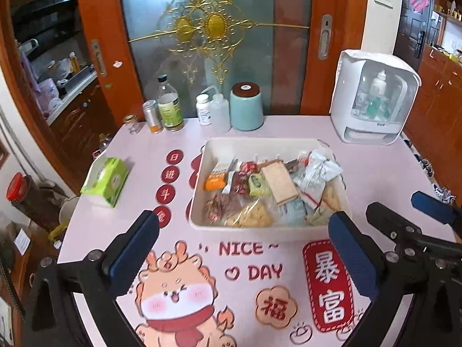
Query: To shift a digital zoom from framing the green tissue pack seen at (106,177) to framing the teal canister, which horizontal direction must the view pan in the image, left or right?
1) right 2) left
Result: 1) right
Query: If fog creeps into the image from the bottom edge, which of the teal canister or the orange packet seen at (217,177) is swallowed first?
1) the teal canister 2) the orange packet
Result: 2) the orange packet
